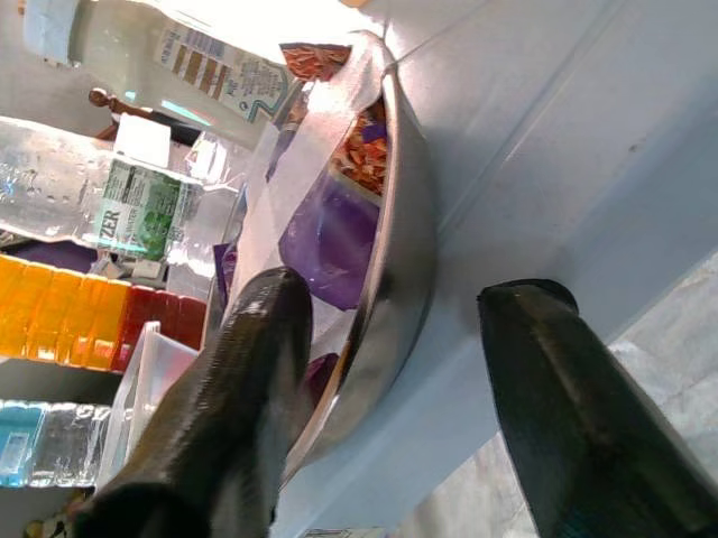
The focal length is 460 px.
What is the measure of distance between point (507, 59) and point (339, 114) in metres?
0.050

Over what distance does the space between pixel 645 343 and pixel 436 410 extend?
83.4cm

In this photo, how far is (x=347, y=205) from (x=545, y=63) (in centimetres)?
5.2

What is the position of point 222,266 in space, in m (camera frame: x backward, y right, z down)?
(-0.206, -0.061, 0.001)

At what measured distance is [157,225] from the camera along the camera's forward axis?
0.861 feet

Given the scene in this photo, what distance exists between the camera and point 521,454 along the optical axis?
0.253 feet

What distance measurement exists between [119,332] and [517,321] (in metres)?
0.300

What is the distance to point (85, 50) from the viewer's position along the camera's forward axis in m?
0.208

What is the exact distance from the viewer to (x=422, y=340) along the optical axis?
0.365 feet

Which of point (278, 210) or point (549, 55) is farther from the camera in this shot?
point (278, 210)

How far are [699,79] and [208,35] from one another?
215 mm

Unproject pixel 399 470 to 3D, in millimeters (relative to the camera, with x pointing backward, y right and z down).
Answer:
(-132, 12, 60)

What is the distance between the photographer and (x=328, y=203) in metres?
0.117

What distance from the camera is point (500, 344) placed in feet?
0.272

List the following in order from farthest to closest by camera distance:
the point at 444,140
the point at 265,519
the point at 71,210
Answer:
the point at 71,210, the point at 444,140, the point at 265,519

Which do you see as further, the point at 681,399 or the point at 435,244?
the point at 681,399

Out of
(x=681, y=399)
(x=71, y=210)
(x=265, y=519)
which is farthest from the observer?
(x=681, y=399)

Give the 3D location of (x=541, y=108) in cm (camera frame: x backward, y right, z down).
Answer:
(-9.1, 3.7, -3.1)

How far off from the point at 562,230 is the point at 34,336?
0.317m

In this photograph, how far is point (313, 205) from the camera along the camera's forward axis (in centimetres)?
12.2

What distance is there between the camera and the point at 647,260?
0.307ft

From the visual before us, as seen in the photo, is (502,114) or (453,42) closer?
(502,114)

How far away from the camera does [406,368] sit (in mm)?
112
